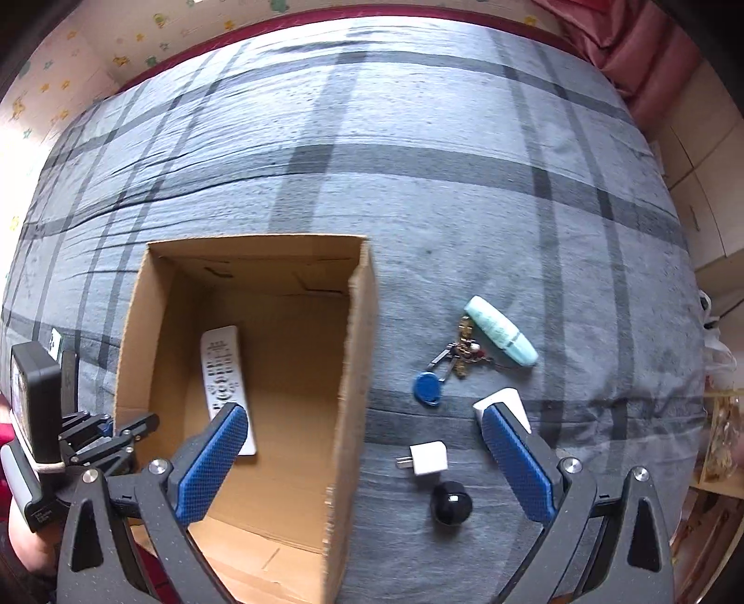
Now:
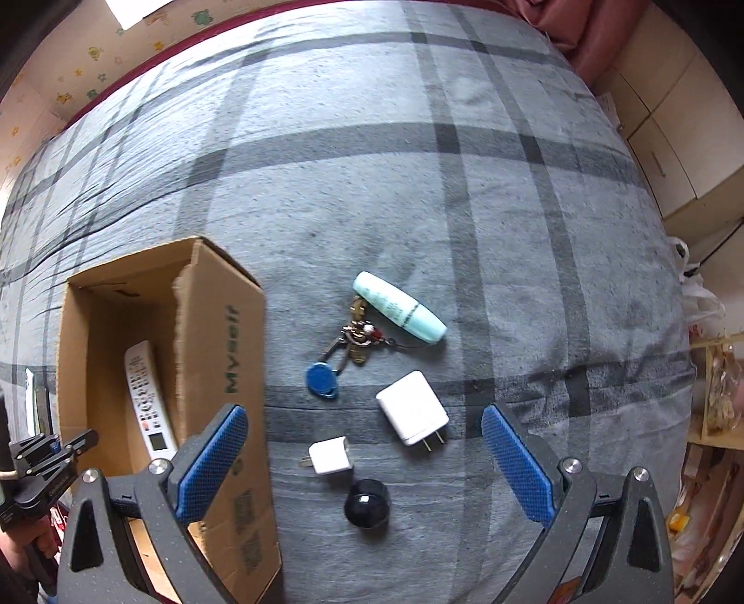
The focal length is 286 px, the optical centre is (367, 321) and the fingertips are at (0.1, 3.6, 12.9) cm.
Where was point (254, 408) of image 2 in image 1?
[365, 410]
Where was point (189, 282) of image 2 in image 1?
[362, 283]
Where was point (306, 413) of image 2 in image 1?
[408, 418]
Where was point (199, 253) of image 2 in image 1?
[367, 255]
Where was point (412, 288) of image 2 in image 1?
[511, 316]
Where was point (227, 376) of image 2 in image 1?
[361, 378]
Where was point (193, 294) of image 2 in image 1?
[364, 295]
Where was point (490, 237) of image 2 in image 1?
[571, 281]
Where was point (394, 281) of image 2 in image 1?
[499, 308]
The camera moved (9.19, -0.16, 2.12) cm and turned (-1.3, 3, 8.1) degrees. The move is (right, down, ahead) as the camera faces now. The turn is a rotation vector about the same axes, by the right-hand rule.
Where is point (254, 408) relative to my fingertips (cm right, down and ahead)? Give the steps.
In image 1: (365, 410)
Lens distortion: too large to triangulate
Estimated depth ~ 22.1 cm
Right of the camera ~ -9.6 cm
Down from the camera ~ 7.4 cm
From the fingertips = (right, down, depth) - fingertips = (-9.6, 7.4, 22.1) - (0.1, 3.6, 12.9) = (-9.7, 3.8, 9.2) cm
If I closed now, would that point be between the fingertips? no
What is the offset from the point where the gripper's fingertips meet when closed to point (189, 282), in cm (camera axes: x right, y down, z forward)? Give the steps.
In image 1: (362, 283)
Lens distortion: too large to triangulate
Estimated depth ~ 14.8 cm
Right of the camera ~ -10.8 cm
Down from the camera ~ -2.4 cm
From the fingertips = (right, down, depth) - fingertips = (-10.8, -2.4, 14.8) - (0.1, 3.6, 12.9) = (-10.9, -6.0, 1.9) cm
If I closed now, would that point be between the fingertips? no
